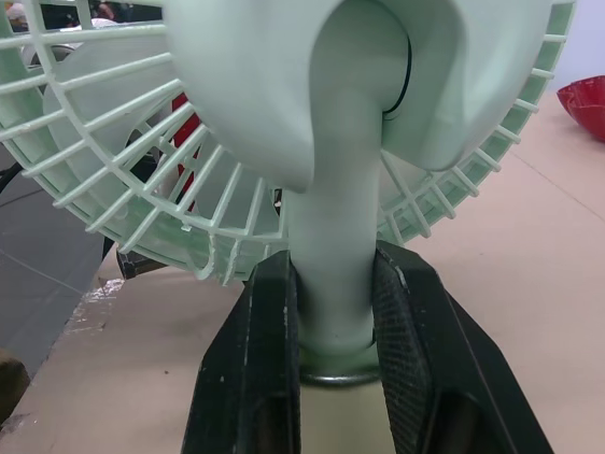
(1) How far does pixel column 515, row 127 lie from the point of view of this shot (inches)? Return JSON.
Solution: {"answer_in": 4.4}
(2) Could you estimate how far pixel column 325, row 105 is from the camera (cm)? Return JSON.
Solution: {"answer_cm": 6.6}
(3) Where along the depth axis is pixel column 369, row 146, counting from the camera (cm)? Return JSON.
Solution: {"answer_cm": 7.2}
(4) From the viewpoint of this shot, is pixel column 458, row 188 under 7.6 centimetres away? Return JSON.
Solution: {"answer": false}
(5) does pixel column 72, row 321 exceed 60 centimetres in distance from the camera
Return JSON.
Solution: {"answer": false}
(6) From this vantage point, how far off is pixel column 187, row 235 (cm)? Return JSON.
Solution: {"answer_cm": 10.3}
